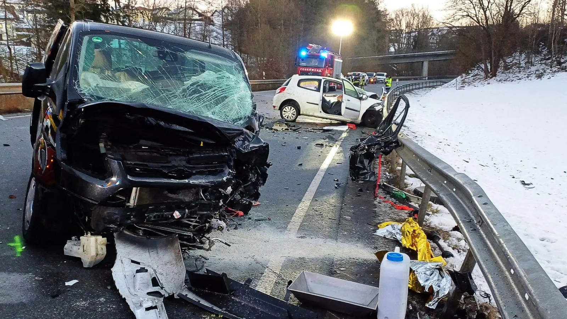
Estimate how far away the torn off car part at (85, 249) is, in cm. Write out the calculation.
Endpoints: (63, 251), (106, 251)
Physical span ≈ 33.8 cm
Span in the image = 106 - 63 = 43 px
Focal length ≈ 440 px
Distance = focal length × physical span / span in the image = 440 × 33.8 / 43 = 345.9 cm
